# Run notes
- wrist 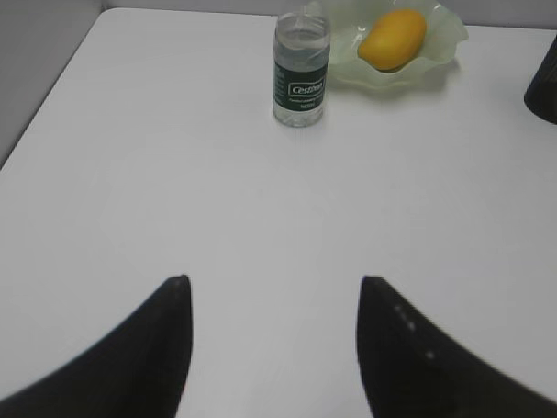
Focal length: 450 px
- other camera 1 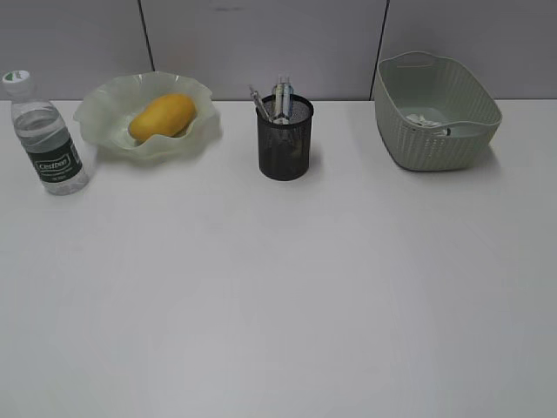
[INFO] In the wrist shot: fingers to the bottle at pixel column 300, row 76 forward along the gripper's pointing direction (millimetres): 377
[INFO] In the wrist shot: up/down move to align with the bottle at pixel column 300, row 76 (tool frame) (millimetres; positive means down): -12
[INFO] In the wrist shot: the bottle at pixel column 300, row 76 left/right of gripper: right
